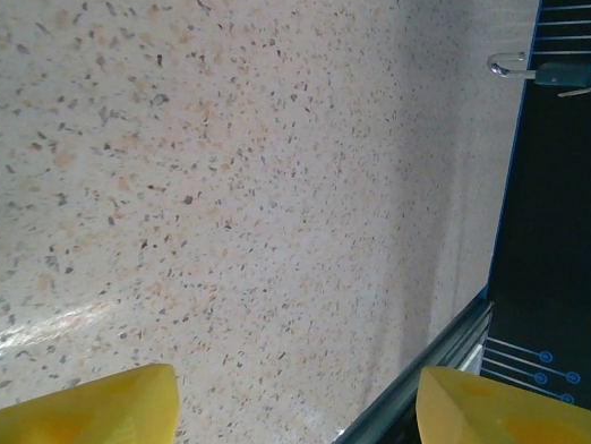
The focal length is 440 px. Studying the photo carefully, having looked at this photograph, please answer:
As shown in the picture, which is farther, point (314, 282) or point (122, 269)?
point (314, 282)

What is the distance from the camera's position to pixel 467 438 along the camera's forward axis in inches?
2.71

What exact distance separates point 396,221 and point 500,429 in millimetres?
258

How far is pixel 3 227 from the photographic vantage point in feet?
0.368

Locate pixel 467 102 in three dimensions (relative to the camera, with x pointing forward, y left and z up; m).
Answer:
(0.394, -0.153, 0.107)

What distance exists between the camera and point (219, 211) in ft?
0.570

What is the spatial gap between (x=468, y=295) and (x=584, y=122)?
0.924 feet

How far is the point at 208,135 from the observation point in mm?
162

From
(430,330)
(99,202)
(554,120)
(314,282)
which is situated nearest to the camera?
(99,202)

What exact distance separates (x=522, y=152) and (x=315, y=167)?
1.727 feet

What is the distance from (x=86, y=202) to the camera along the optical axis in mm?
129

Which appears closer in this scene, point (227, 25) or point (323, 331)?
point (227, 25)

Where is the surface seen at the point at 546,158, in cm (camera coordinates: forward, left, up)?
(61.9, -35.2, 9.0)

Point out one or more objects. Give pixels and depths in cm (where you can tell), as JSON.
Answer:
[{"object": "dark wall", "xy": [574, 249], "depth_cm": 61.3}, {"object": "padlock", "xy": [573, 71]}, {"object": "tabletop", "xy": [213, 181], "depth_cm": 16.8}]

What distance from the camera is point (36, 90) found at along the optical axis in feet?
0.367

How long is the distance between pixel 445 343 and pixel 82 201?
0.475m

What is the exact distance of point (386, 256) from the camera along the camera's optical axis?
0.317 meters

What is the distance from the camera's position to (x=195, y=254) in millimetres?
168
